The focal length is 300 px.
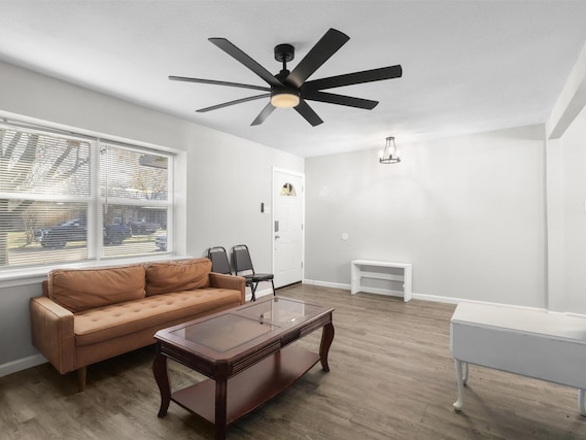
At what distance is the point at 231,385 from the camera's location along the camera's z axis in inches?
83.7

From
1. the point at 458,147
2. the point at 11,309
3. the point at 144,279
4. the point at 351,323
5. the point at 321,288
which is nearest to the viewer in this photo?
the point at 11,309

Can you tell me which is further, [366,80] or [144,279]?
[144,279]

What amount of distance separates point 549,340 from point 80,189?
4000mm

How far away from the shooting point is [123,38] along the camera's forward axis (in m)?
2.13

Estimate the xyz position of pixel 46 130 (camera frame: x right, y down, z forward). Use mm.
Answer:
(-2342, -851, 2789)

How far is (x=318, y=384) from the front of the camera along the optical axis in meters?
2.37

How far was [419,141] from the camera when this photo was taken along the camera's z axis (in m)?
4.93

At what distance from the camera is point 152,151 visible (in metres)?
3.75

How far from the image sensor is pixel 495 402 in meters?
2.19

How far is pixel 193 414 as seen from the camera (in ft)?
6.48

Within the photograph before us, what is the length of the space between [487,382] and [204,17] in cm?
337

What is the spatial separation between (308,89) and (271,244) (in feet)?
11.3

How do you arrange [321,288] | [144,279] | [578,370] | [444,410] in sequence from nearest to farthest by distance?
[578,370] < [444,410] < [144,279] < [321,288]

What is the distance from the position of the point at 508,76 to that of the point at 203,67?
2712 mm

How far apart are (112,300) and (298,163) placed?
13.4ft

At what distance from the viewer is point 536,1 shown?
1.87 meters

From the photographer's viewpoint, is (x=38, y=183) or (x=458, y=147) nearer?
(x=38, y=183)

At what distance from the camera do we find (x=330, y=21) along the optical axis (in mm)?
1975

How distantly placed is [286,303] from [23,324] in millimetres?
2283

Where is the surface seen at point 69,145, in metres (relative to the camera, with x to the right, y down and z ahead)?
(-2.26, -0.75, 2.98)

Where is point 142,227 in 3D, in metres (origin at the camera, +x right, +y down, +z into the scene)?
(-1.85, 0.09, 3.65)

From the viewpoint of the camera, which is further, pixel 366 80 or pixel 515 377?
pixel 515 377
